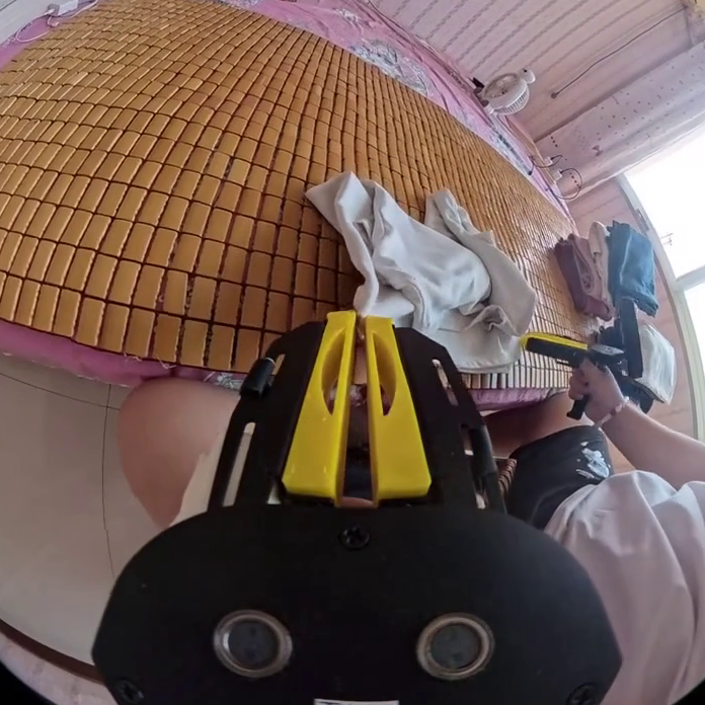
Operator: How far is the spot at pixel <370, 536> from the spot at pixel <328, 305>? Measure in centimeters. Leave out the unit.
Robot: 31.1
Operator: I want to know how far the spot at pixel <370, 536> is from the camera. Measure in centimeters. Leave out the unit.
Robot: 5.1
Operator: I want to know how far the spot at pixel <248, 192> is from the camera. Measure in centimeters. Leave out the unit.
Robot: 32.1
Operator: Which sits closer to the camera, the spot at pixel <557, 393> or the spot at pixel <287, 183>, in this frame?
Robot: spot at pixel <287, 183>
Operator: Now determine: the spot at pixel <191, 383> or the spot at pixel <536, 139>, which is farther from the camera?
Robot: spot at pixel <536, 139>
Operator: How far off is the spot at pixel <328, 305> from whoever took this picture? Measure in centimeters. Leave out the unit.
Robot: 34.6
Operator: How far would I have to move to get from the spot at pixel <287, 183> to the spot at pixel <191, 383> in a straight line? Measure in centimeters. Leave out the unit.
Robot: 29.4
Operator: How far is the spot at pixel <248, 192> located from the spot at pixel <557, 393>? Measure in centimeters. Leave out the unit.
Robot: 87.4
